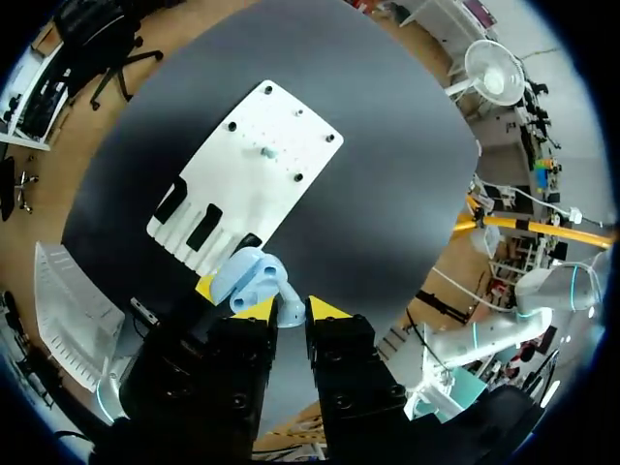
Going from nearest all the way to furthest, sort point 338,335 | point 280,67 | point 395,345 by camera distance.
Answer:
point 338,335 < point 280,67 < point 395,345

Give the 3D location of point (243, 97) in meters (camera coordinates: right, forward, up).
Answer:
(-0.084, 0.261, 0.196)

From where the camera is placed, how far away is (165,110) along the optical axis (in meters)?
0.235

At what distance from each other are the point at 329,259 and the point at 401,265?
15.4 centimetres

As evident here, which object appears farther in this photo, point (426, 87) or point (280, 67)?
point (426, 87)

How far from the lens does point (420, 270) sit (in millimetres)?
369

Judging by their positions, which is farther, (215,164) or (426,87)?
(426,87)

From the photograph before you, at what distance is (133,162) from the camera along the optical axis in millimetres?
233

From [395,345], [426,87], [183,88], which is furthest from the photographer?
[395,345]

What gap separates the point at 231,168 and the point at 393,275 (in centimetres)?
33.5

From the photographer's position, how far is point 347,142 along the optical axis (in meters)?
0.304

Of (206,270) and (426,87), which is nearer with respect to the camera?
(206,270)

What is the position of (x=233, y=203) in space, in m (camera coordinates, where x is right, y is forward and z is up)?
(-0.089, 0.271, 0.030)

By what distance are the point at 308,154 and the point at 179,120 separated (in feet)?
0.680

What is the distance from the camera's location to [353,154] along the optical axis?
30.8cm

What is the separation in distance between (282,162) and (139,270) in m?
0.284

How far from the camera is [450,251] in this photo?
127.2 cm

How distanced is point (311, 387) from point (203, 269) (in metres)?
0.342

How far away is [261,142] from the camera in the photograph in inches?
10.64

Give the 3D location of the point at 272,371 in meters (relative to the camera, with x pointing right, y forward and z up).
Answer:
(-0.050, 0.319, -0.279)

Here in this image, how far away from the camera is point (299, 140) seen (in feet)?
0.926

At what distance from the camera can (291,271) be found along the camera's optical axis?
304 mm

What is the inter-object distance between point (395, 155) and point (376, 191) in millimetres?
84
